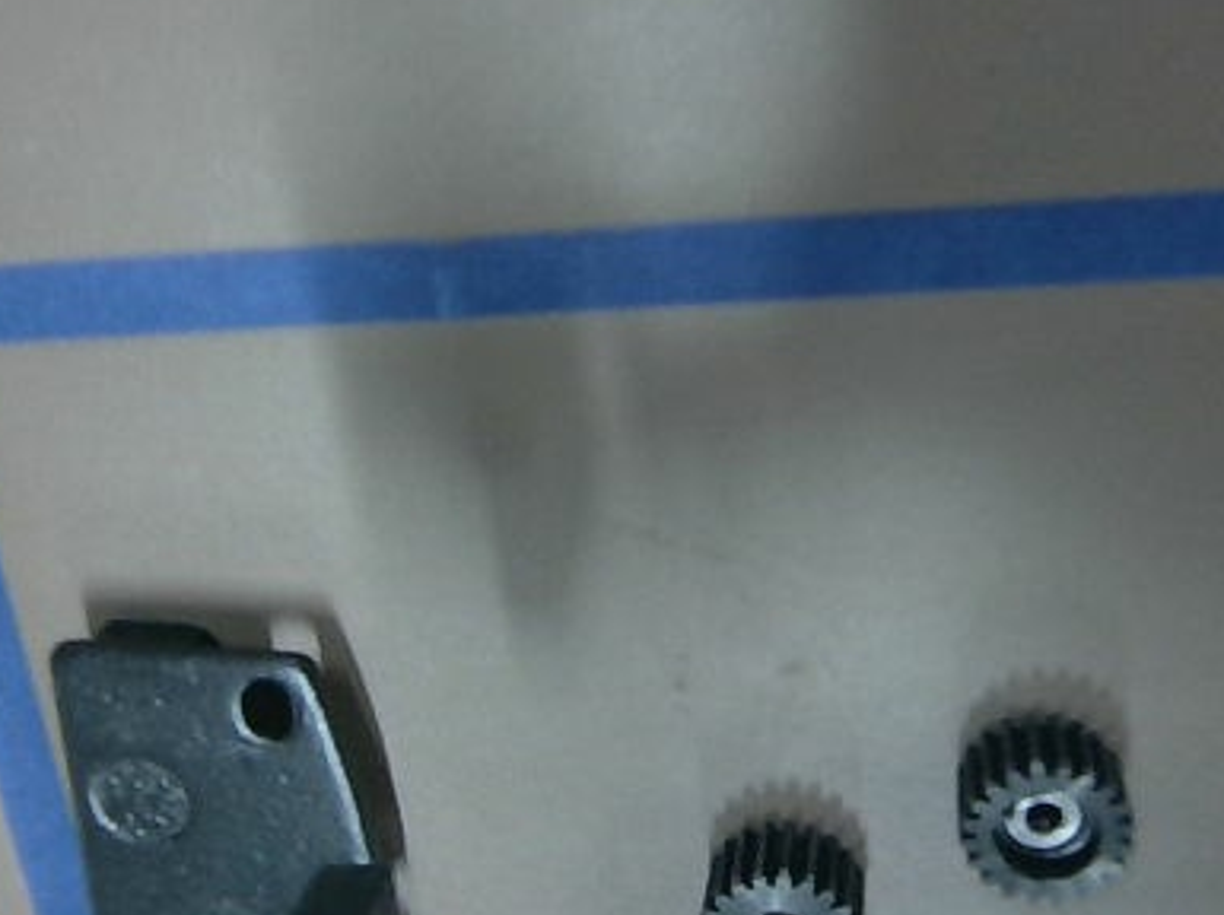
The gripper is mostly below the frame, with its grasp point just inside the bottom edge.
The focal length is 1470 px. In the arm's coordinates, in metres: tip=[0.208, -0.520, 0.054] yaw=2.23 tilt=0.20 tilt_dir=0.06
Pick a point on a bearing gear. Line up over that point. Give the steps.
Bearing gear: at (1044, 814)
Where the gripper would land: (852, 683)
Error right in the picture ≈ 0.027 m
Error up in the picture ≈ -0.018 m
Picture right, in the arm's axes = (cos(yaw), sin(yaw)) = (cos(2.23), sin(2.23)) = (-0.612, 0.790)
Picture up, in the arm's axes = (-sin(yaw), cos(yaw)) = (-0.790, -0.612)
Move = error right × picture right + error up × picture up = 0.027 × (-0.612, 0.790) + (-0.018) × (-0.790, -0.612) = (-0.002, 0.032) m
Target = tip + move = (0.208, -0.520) + (-0.002, 0.032) = (0.206, -0.488) m
Distance to move = √((-0.002)² + 0.032²) = 0.032 m
Lined up already (within 0.02 m)? 0.032 ≥ 0.02, so no
